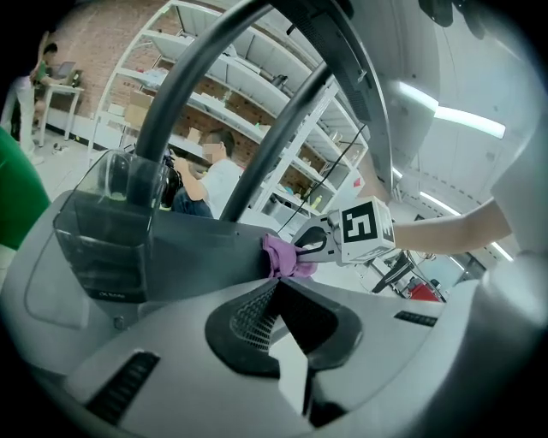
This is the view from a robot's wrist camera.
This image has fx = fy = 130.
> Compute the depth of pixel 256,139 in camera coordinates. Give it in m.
1.545
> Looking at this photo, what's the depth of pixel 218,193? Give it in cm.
69.0
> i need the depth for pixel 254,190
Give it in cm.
28.4
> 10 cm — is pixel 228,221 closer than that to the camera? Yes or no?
no
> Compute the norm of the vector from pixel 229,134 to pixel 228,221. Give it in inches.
28.6
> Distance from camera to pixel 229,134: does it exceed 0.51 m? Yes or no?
yes
